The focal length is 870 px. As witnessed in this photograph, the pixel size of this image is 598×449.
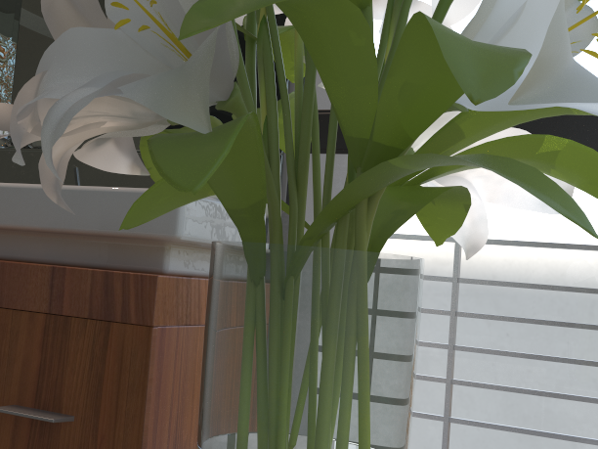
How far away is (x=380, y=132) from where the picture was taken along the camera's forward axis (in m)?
0.51

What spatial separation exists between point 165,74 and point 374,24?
12.5 ft

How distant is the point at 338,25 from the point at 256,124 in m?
0.07

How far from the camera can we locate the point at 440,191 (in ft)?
2.03

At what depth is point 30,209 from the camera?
158cm

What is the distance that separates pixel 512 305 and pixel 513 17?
3615mm

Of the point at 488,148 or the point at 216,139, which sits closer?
the point at 216,139

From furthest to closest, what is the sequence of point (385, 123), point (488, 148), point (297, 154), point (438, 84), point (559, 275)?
point (559, 275) > point (488, 148) > point (297, 154) > point (385, 123) > point (438, 84)

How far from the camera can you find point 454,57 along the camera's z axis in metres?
0.36

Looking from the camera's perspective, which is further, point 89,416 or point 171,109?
point 89,416

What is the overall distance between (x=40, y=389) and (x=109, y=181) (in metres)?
0.66

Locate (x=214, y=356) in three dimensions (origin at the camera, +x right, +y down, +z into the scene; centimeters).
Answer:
(-5, 8, 54)

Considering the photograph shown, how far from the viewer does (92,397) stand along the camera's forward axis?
1.42 meters

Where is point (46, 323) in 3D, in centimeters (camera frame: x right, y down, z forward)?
(-44, 17, 147)

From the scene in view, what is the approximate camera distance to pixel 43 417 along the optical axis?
1394 mm

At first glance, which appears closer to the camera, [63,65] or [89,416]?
[63,65]

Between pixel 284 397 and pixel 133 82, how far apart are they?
0.20 metres

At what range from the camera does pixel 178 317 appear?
1464mm

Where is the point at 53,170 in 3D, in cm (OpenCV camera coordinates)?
(-14, -3, 49)

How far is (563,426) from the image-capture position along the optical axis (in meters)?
3.74

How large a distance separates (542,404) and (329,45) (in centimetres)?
368

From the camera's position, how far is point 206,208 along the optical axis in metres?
1.54

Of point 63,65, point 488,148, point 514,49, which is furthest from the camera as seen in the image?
point 488,148
